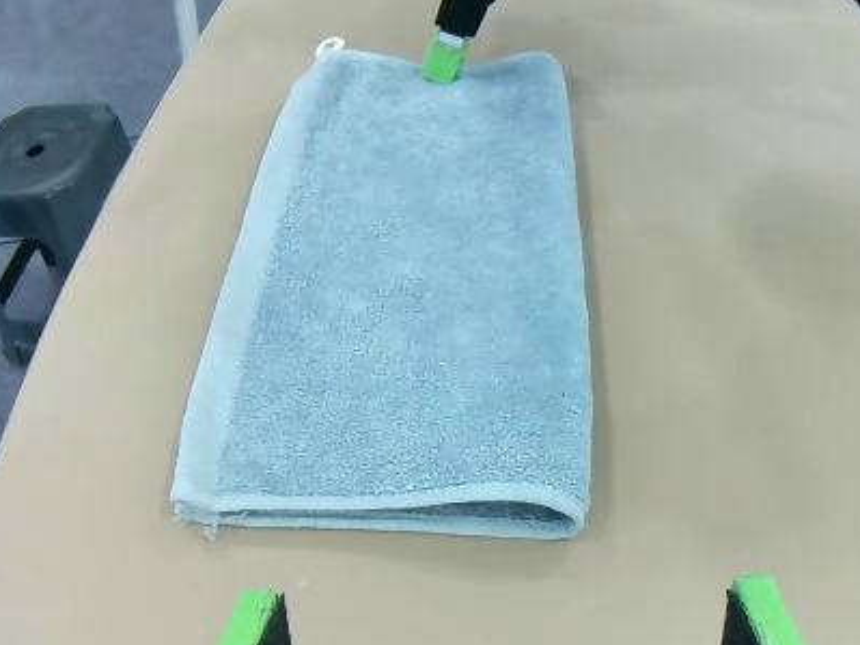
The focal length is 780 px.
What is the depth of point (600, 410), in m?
0.351
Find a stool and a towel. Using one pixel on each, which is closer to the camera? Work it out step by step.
Stool: at (37, 182), depth ≈ 108.0 cm
Towel: at (391, 380), depth ≈ 34.6 cm
Comparison: 34.6 < 108.0
Closer: towel
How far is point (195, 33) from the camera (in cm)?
106.9
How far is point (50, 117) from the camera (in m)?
1.184
